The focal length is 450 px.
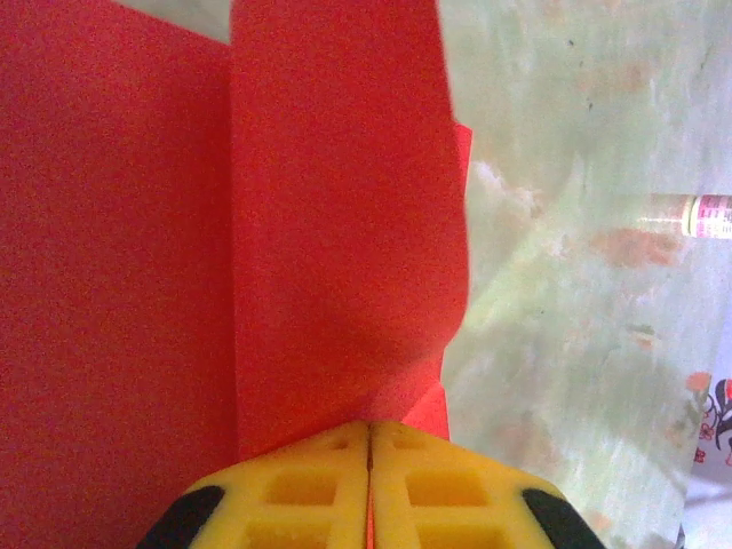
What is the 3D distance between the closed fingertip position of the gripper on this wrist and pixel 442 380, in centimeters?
2.9

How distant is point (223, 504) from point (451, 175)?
0.07 meters

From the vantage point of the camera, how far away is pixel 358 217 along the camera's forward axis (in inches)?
2.98

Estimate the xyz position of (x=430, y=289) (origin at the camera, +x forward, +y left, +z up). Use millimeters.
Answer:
(95, -14, -3)

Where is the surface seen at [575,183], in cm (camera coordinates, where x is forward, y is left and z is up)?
(15.9, -7.5, 3.2)

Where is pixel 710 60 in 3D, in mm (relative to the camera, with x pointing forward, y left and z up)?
(278, -215, 134)

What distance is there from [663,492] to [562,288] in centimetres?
37.3

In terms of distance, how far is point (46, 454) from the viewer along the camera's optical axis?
0.183ft

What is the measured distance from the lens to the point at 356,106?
0.07m

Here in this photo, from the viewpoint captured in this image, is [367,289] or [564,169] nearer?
[367,289]

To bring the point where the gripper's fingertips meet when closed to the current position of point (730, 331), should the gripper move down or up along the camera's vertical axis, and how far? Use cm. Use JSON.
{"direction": "down", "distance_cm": 4.3}

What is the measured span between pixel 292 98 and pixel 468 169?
61mm

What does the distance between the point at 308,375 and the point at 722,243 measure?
0.50m

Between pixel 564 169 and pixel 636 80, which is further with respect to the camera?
pixel 636 80

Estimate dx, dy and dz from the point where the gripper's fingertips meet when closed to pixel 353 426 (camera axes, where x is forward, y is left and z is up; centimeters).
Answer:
(-1.0, 0.3, 0.1)

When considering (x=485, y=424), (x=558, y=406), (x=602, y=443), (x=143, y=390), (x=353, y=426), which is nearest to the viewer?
(x=143, y=390)

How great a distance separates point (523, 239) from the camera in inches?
5.42

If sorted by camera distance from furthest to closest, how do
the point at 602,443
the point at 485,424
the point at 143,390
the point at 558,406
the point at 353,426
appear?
the point at 602,443 → the point at 558,406 → the point at 485,424 → the point at 353,426 → the point at 143,390

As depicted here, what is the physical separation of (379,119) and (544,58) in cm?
8.4

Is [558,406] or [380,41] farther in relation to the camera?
[558,406]

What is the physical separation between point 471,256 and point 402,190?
0.04 metres

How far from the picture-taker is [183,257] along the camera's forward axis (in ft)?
0.20

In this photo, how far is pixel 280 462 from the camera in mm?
72

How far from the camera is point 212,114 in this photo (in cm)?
6.0

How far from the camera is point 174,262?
0.06m

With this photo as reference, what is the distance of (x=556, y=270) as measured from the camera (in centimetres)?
15.9

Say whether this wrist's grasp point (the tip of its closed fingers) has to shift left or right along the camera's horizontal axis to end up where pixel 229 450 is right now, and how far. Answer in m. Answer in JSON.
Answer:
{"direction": "left", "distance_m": 0.023}
